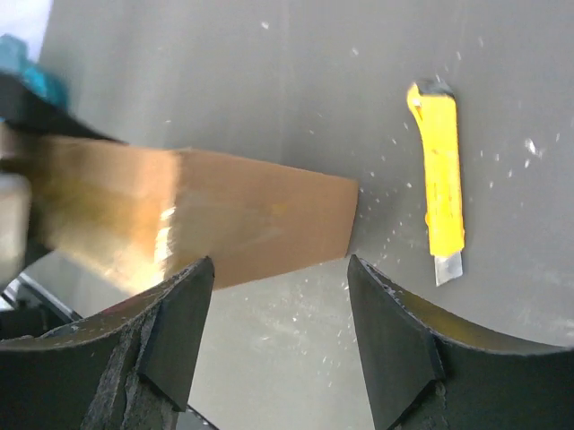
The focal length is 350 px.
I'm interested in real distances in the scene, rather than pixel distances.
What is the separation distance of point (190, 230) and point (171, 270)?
0.060 feet

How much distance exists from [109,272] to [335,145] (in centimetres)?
21.2

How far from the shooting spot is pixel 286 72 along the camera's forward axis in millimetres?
344

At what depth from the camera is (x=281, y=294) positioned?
321mm

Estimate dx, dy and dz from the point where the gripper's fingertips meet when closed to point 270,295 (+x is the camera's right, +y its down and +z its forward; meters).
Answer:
(-0.012, 0.052, 0.178)

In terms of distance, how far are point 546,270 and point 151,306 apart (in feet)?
0.78

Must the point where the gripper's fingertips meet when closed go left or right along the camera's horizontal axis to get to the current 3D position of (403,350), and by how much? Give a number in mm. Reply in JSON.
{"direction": "right", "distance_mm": 32}

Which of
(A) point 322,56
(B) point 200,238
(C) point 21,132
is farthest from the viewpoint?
(A) point 322,56

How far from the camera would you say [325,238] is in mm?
254

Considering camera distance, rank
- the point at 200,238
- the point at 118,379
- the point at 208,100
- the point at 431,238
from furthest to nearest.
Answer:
the point at 208,100
the point at 431,238
the point at 200,238
the point at 118,379

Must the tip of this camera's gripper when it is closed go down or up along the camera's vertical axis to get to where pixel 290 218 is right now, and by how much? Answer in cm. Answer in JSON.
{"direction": "up", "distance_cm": 2.0}

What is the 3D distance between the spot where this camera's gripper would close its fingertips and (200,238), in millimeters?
37

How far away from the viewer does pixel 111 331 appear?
7.2cm

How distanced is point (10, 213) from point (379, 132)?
249 mm

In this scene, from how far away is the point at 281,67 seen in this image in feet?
1.14

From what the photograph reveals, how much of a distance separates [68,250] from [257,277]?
0.10 metres

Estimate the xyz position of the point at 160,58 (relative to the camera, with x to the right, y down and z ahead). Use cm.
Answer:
(-16.5, -20.8, 45.5)

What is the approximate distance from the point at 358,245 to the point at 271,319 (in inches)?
4.27

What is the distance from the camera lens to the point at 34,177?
0.18m

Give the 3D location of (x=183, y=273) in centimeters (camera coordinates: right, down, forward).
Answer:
(-3.8, 2.0, 12.7)

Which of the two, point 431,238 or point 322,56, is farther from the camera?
point 322,56

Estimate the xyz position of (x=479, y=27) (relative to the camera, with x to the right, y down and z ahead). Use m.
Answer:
(0.142, -0.141, 0.256)

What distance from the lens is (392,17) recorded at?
29.2cm

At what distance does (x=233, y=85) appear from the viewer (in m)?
0.38

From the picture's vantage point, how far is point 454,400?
6.2 centimetres

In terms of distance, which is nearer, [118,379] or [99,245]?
[118,379]

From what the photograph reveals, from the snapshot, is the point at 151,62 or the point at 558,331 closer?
the point at 558,331
